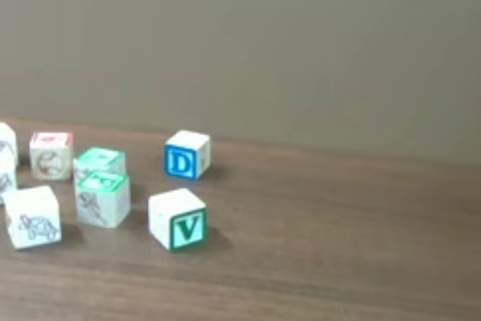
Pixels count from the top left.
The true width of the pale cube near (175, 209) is 1.5 inches.
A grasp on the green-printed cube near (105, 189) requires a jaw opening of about 1.4 inches.
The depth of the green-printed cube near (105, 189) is 17.8 inches.
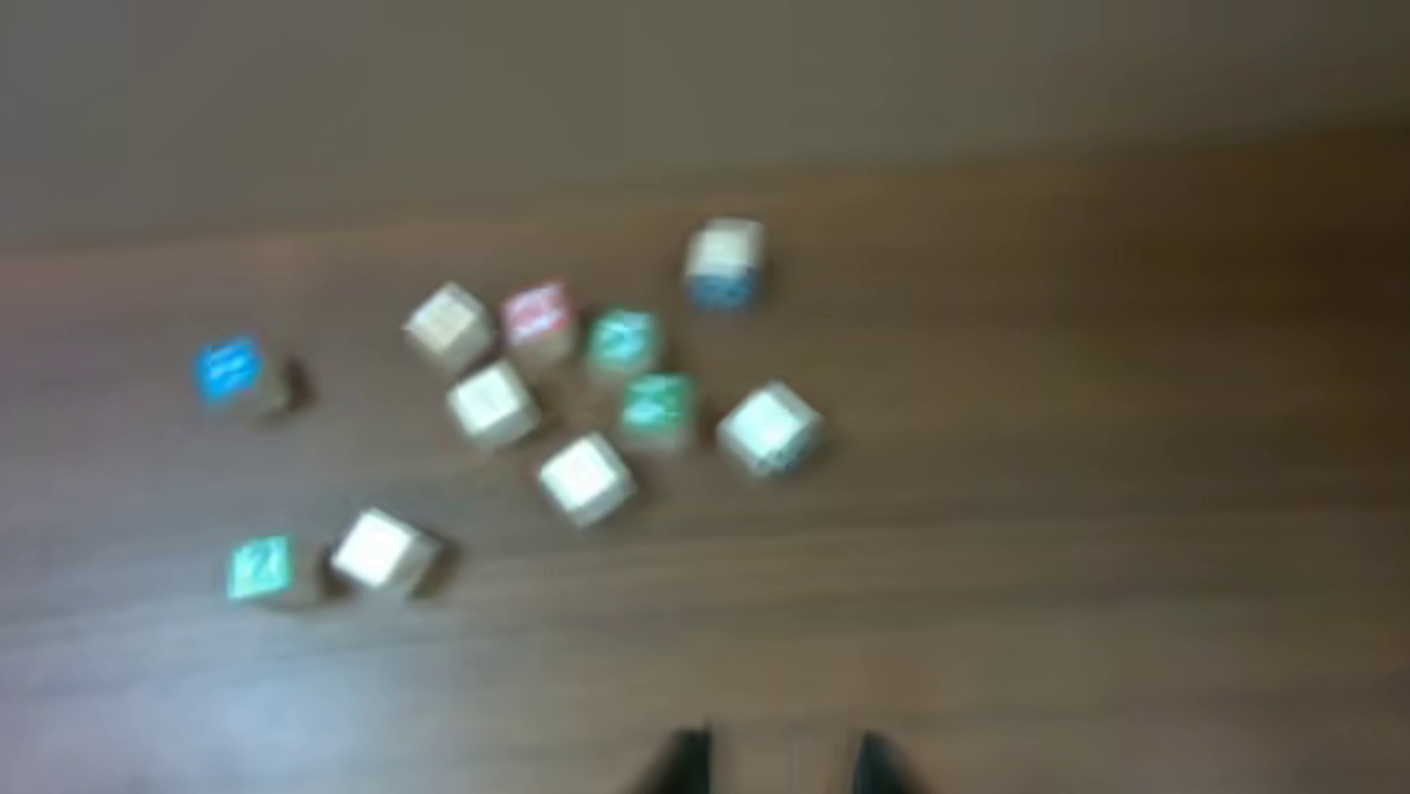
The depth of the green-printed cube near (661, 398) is 17.4 inches.
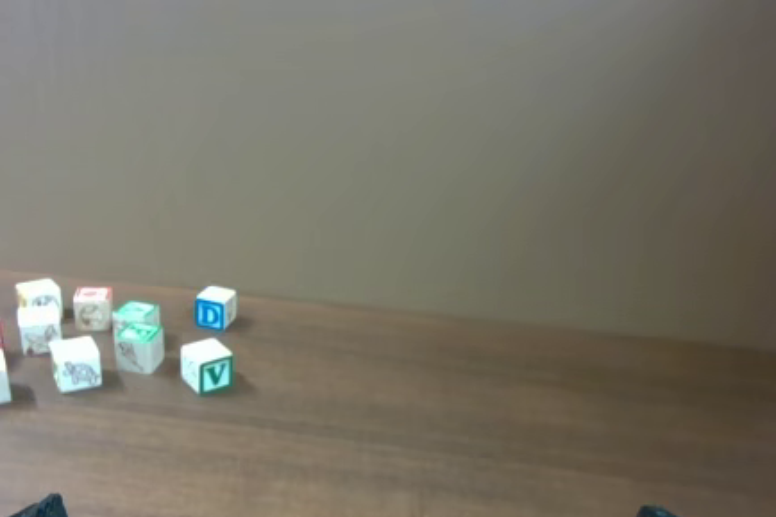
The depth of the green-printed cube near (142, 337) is 17.8 inches.
